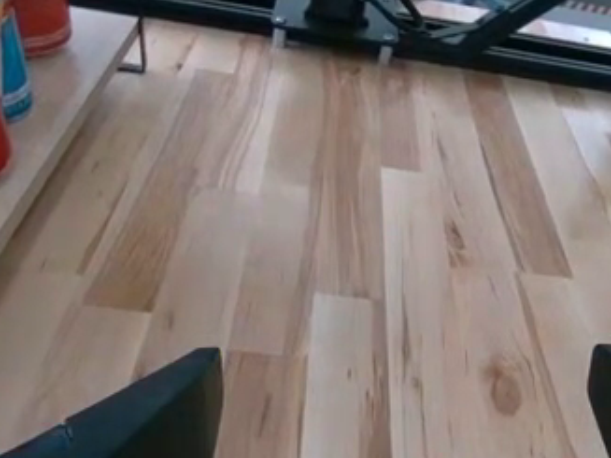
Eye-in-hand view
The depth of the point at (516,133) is 54.2 cm.
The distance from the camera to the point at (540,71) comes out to 63.2 cm.
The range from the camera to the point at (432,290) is 37.5 cm.
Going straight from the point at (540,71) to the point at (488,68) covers 5.7 cm.
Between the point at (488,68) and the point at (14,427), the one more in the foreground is the point at (14,427).
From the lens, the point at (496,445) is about 29.4 cm away.
